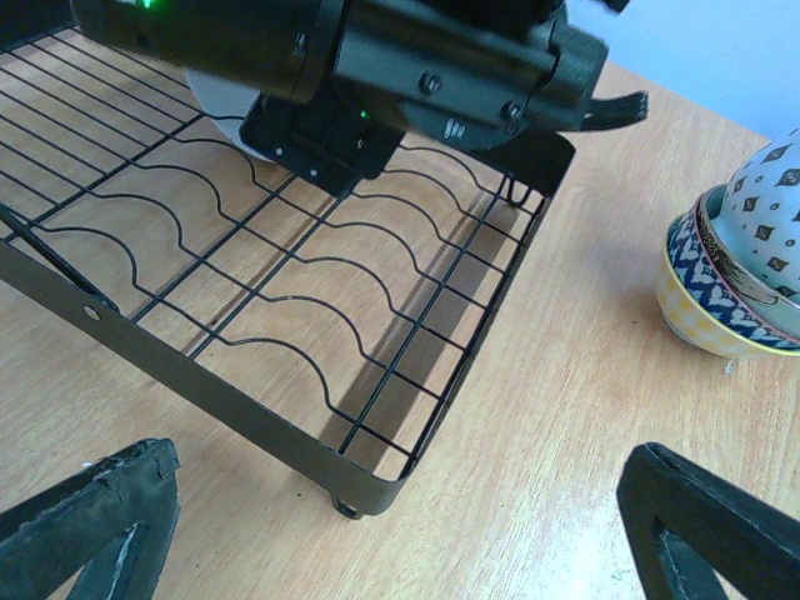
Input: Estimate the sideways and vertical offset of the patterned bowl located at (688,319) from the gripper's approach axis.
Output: right: 18.7 centimeters, then down: 8.1 centimeters
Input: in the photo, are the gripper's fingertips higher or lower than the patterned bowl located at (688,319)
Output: lower
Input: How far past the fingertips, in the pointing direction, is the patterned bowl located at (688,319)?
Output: roughly 21.2 centimeters
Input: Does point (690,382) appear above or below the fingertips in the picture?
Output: above
